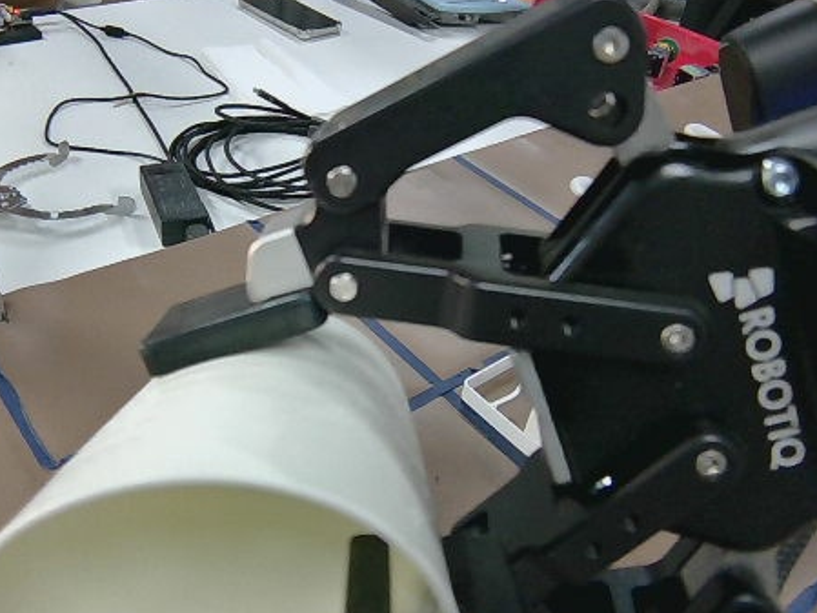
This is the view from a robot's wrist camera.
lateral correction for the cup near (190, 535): 2.0 inches to the left
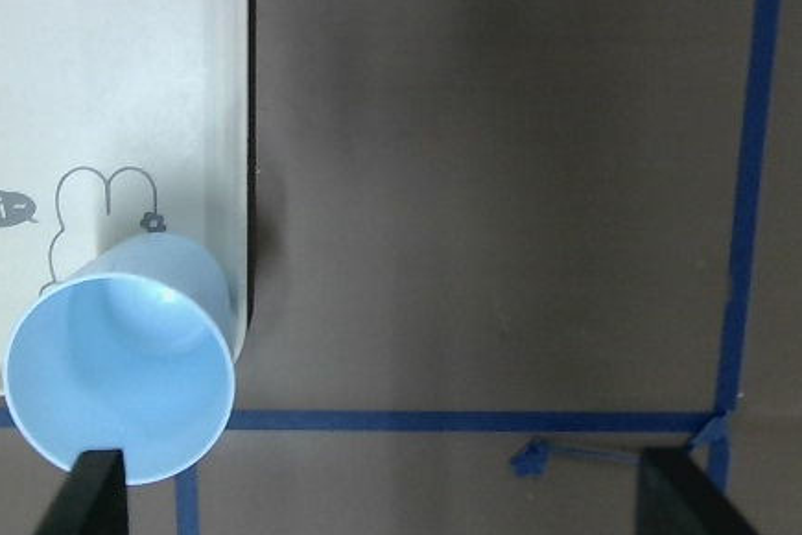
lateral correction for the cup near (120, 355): 3.9 inches to the left
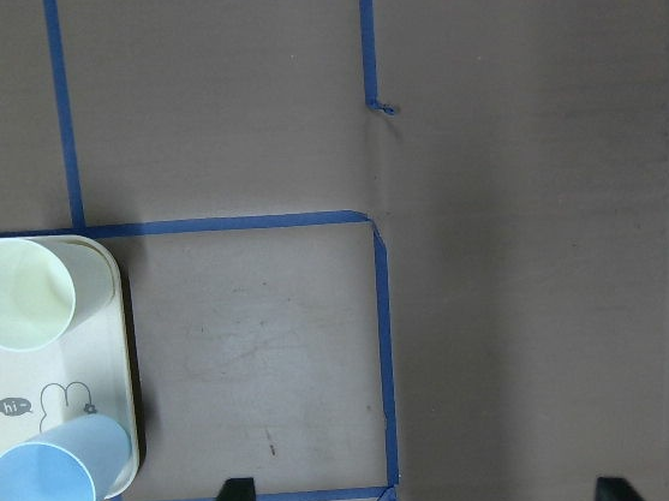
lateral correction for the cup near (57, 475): 11.2 inches to the left
